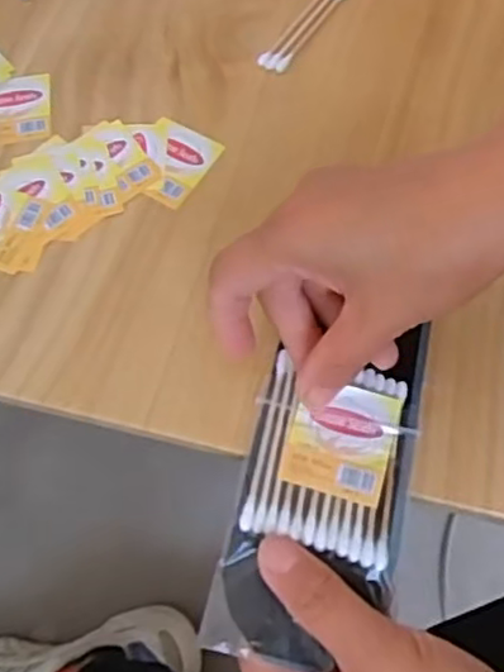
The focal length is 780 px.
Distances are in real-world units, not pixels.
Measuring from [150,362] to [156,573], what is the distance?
53.3 cm

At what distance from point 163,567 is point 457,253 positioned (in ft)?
2.10

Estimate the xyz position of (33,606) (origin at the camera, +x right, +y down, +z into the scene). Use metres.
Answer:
(-0.217, 0.265, 0.840)

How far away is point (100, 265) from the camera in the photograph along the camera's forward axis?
14.16 inches

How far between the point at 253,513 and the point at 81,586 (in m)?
0.59

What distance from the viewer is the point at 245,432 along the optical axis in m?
0.32

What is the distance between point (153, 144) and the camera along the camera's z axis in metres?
0.38

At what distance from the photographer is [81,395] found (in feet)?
1.09

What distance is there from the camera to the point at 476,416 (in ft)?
1.03

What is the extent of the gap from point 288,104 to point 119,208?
0.332 ft

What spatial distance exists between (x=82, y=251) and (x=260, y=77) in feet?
0.43

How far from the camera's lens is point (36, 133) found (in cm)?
39.2

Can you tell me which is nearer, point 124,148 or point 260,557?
point 260,557

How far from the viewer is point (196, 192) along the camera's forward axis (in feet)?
1.21

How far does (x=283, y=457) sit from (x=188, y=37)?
0.23m

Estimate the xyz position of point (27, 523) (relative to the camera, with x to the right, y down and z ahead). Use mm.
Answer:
(-239, 196, 888)

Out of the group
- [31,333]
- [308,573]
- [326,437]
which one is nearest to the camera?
[308,573]

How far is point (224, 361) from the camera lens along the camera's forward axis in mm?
333

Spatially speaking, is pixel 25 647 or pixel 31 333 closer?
pixel 31 333

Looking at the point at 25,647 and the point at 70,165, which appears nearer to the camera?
the point at 70,165

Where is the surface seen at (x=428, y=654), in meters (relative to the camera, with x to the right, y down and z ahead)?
(0.057, 0.101, 0.264)

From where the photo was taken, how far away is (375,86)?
15.21 inches

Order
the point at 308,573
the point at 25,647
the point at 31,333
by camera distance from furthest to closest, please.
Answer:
the point at 25,647 > the point at 31,333 > the point at 308,573
